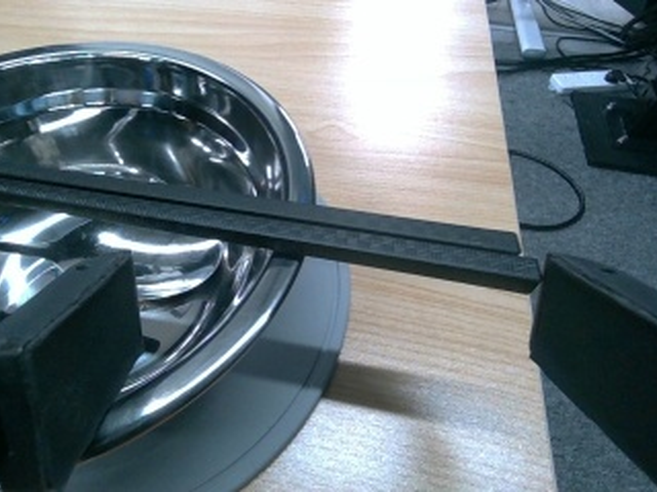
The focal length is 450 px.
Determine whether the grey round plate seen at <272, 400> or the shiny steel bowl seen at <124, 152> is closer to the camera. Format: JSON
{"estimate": "grey round plate"}
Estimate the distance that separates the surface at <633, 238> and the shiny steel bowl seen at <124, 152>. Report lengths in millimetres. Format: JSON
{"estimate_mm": 1152}
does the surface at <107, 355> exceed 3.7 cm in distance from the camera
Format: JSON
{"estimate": true}
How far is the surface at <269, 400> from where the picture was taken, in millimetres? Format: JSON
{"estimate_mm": 126}
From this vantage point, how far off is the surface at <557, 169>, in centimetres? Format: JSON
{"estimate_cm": 115.5}
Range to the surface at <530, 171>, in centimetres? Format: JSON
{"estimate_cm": 114.4}
